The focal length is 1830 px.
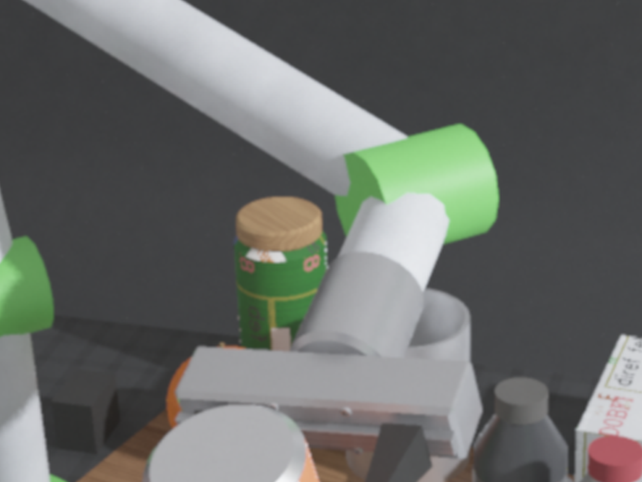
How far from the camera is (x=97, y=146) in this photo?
165.0 centimetres

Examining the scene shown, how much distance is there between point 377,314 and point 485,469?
263 millimetres

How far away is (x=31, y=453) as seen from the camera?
3.606 feet

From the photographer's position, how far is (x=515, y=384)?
1.056m

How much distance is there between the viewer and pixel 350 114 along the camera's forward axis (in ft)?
3.002

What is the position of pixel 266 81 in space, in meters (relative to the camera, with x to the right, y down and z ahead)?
(-0.028, -0.080, 0.925)

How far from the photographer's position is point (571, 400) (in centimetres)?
128.0

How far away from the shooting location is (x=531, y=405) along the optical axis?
1.036 metres

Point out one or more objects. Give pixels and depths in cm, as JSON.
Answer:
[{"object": "jar", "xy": [277, 269], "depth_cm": 123.9}]

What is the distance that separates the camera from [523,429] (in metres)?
1.043

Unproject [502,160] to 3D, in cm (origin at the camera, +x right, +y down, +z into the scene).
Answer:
(15.1, -6.7, 154.2)

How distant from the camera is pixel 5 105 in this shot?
165.8 centimetres
